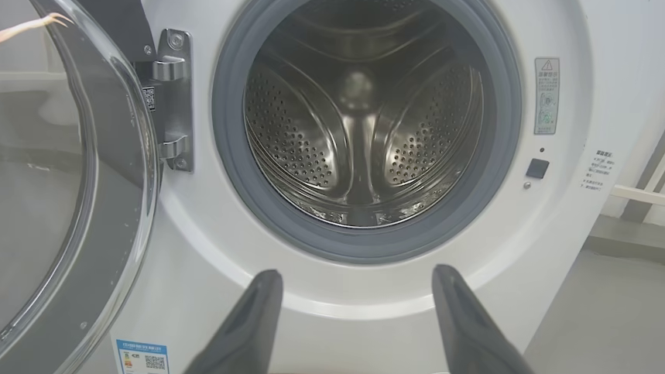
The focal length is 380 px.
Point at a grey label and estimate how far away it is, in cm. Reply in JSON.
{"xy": [548, 64], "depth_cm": 37.5}
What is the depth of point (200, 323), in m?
0.47
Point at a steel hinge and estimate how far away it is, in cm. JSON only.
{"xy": [166, 85], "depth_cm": 33.7}
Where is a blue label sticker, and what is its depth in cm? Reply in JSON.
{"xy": [145, 372], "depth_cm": 51.7}
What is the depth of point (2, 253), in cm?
24.0
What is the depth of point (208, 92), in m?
0.36
